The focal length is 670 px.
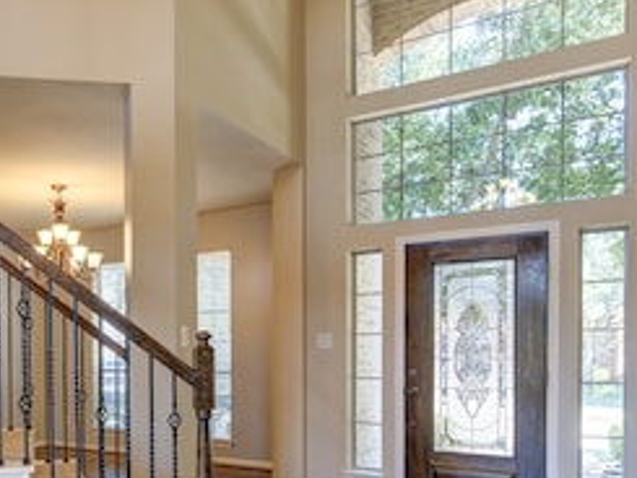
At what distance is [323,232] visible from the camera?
18.6ft

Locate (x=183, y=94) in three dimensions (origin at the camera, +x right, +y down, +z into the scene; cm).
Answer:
(-83, -84, 411)

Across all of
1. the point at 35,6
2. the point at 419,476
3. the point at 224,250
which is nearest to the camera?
the point at 35,6

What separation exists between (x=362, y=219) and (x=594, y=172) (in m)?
1.49

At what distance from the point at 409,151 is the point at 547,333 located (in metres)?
1.66

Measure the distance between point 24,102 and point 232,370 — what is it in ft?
12.9

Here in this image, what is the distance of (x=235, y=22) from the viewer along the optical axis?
15.9 ft

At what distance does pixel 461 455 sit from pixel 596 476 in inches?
31.3

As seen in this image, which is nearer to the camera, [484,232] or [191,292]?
[191,292]

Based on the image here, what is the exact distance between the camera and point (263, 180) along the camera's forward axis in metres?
6.31

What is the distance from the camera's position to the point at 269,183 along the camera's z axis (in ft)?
21.0

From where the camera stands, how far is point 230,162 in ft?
18.4

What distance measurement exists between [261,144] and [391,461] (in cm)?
257

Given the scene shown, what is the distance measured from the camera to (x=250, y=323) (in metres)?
7.06

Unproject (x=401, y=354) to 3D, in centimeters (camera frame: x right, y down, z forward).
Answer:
(57, 89, 529)

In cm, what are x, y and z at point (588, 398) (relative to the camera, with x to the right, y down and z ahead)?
(166, 108, 487)

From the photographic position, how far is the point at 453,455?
510 centimetres

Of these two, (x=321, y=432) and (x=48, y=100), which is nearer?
(x=48, y=100)

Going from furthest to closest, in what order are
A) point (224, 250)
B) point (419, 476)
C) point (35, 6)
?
point (224, 250) > point (419, 476) > point (35, 6)

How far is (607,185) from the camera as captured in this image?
16.6 ft

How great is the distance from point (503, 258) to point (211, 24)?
8.25 feet

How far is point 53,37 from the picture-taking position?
12.2 feet

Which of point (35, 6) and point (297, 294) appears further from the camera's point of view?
point (297, 294)
